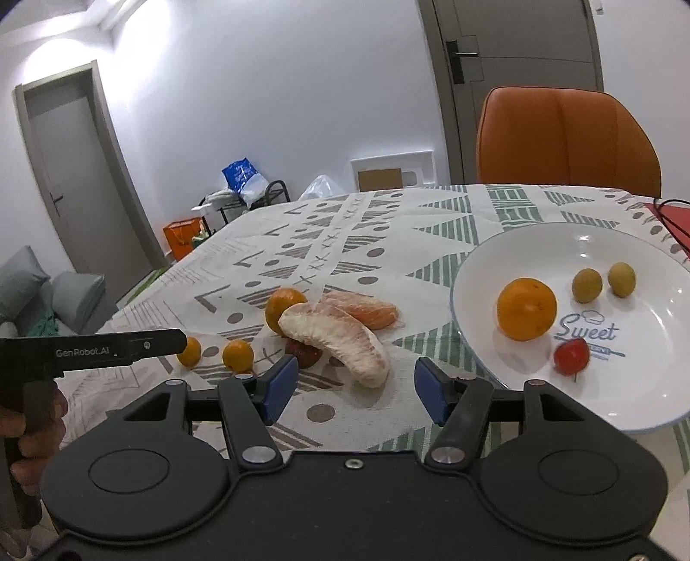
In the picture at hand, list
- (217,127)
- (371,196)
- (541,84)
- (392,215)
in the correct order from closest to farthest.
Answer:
(392,215)
(371,196)
(541,84)
(217,127)

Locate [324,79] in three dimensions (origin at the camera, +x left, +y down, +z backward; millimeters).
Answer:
(164, -1127, -1497)

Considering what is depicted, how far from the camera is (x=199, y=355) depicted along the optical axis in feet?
0.851

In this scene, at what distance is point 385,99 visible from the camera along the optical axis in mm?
1482

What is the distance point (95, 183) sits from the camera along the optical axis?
6.196ft

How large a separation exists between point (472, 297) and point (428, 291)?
6.4cm

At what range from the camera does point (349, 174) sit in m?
1.789

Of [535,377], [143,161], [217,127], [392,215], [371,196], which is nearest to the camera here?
[535,377]

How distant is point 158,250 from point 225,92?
151.6 cm

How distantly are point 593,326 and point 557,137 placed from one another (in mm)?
611

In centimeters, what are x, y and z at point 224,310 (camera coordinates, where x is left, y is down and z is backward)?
(13.6, 2.6, -31.9)

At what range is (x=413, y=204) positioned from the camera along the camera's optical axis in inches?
17.42

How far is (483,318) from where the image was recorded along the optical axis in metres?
0.200

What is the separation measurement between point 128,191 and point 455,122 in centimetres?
248.2

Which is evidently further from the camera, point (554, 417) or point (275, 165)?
point (275, 165)

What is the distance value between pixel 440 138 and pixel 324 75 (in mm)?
716

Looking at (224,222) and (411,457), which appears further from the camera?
(224,222)

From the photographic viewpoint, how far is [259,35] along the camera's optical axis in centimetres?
140.1

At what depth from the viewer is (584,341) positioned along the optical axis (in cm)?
15.6

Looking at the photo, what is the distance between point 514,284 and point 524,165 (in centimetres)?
53.7

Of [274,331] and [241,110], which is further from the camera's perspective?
[241,110]

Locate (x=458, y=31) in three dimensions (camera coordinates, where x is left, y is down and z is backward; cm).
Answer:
(-50.5, -123.1, -113.9)

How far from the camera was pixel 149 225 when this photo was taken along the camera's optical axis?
2368 millimetres
